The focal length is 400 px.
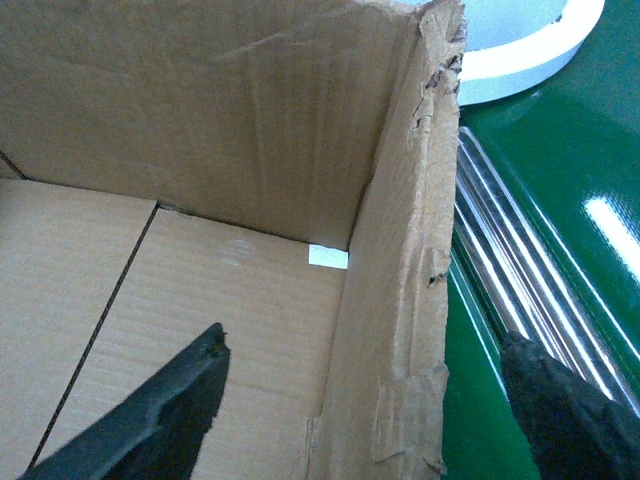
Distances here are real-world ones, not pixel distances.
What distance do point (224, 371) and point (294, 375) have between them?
16.5cm

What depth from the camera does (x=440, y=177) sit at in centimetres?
10.6

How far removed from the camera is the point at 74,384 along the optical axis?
9.61 inches

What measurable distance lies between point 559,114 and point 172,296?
0.42 metres

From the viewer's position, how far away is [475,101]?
0.40 metres

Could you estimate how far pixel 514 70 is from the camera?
39.2cm

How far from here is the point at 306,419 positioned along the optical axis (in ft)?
0.81

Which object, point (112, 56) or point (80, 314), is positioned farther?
point (80, 314)

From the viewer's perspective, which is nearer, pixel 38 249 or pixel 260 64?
pixel 260 64

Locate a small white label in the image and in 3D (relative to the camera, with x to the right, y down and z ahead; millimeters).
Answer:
(329, 256), at (3, 6, 300)

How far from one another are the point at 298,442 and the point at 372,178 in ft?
0.53

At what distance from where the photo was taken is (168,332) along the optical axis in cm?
26.4

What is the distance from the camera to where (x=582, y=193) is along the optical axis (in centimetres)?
37.7

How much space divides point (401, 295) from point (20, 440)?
252 mm

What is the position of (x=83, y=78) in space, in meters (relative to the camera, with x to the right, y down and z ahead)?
(-0.122, -0.086, 0.203)

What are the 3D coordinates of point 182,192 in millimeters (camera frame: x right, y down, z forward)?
(-100, -39, 281)

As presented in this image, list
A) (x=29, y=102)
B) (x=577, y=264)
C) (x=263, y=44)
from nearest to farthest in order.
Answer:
(x=263, y=44)
(x=29, y=102)
(x=577, y=264)

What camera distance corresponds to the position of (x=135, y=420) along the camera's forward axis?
0.223 ft
